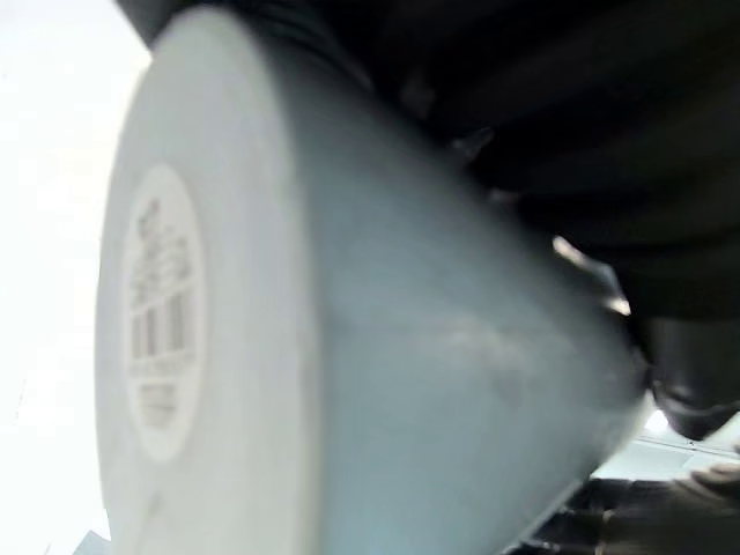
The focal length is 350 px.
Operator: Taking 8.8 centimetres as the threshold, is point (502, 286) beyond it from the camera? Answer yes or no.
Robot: no
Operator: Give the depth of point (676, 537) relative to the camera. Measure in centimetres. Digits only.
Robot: 6.8
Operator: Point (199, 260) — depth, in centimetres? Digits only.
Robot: 5.8
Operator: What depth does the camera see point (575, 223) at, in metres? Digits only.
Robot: 0.061
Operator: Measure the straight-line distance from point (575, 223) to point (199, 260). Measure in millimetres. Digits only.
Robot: 64
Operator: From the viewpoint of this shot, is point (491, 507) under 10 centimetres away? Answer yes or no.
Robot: yes
